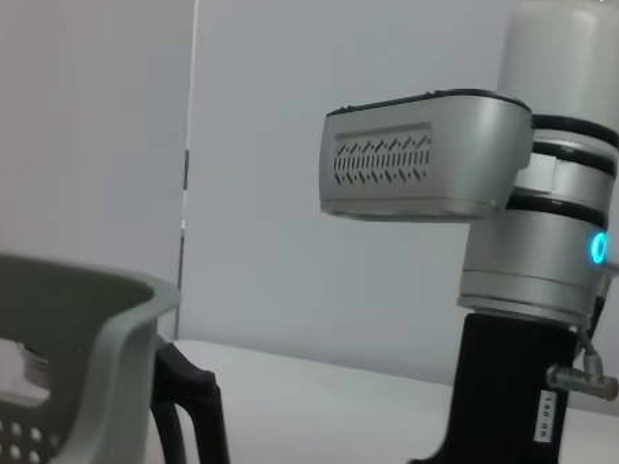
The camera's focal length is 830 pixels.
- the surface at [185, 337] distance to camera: 91.0 centimetres
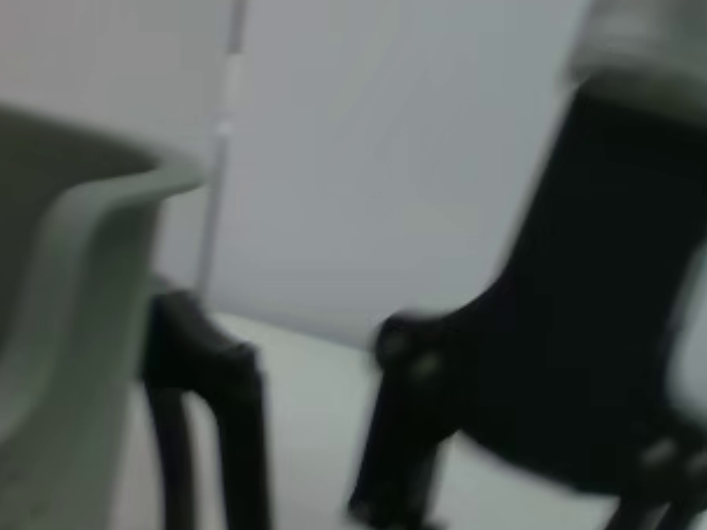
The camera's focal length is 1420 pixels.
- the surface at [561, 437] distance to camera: 33.6 centimetres
